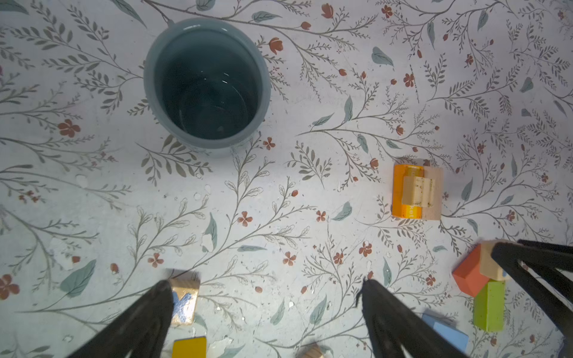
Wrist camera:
<question>How much approach distance remains between the fingertips and the teal cup at pixel (206, 72)? Measure in inches. Round it.</question>
<answer>5</answer>
<question>Tool frame: the teal cup at pixel (206, 72)'s up/down offset from the tool axis? Measure in inches. Round it. Use signs: + is down.</question>
<answer>-3</answer>
<question>What translation of the gripper, in its own frame, lands the fingertips on the yellow block at pixel (194, 346)? Measure in inches. Round it. Count left and down and forward as positive.</question>
<answer>3, 5, 2</answer>
<question>gripper has to go right for the orange block at pixel (470, 280)? Reply YES or NO.</question>
<answer>YES</answer>
